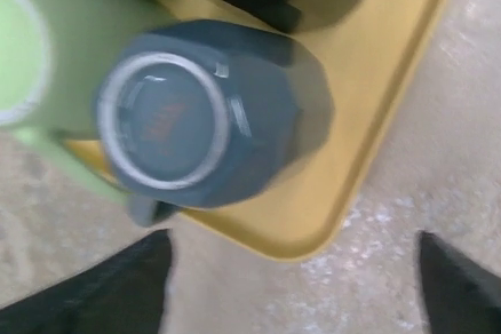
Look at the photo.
Prompt: If you counted objects on each side of the photo's vertical midline, which side's count, left or right, would leave out the green mug?
A. left
B. right
Response: B.

Prompt: To grab the green mug, should the gripper head left or right in the camera's view?
A. left
B. right
Response: A.

Prompt: Gust hitting the yellow tray near (x=368, y=49) on its centre-facing side: would it move right or left in the photo?
A. left
B. right
Response: B.

